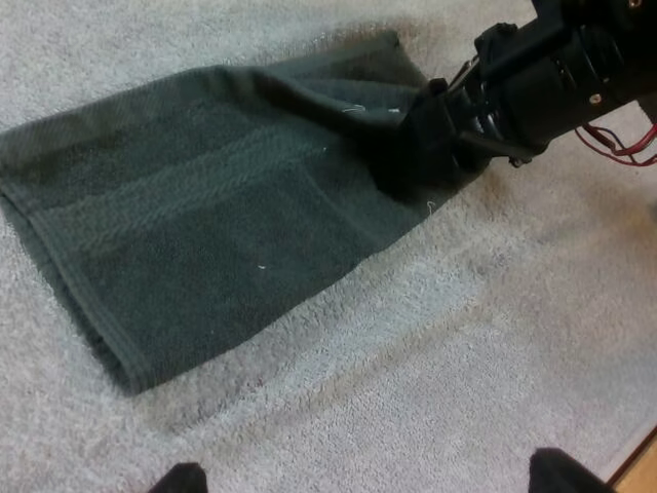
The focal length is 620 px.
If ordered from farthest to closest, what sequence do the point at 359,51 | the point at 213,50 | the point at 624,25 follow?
the point at 359,51
the point at 213,50
the point at 624,25

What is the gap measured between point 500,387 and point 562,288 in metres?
0.10

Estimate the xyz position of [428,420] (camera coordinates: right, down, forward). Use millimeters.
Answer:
(47, 88, 337)

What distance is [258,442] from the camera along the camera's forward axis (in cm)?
28.7

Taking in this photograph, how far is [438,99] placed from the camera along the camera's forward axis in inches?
13.01

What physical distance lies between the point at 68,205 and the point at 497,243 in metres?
0.26

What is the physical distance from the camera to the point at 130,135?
1.011ft

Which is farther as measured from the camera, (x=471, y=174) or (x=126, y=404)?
(x=471, y=174)

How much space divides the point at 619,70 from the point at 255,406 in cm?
22.0

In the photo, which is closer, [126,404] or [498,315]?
[126,404]

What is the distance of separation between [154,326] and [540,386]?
235 mm

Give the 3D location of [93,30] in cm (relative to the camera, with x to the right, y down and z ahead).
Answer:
(-12.5, -11.4, 31.8)

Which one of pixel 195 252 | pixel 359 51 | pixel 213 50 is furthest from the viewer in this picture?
pixel 359 51

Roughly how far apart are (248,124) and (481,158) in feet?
0.42

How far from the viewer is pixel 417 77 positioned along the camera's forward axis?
42.4 cm

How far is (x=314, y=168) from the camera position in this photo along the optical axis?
1.164 feet

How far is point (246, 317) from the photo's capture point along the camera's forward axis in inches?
12.01

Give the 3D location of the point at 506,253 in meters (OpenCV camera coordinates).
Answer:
(0.109, -0.002, 0.411)

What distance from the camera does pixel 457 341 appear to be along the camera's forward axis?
0.36 meters

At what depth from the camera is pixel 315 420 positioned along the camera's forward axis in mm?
305

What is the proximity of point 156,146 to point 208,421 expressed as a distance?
0.14 meters

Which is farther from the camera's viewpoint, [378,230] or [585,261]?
[585,261]

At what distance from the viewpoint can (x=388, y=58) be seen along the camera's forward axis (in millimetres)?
417
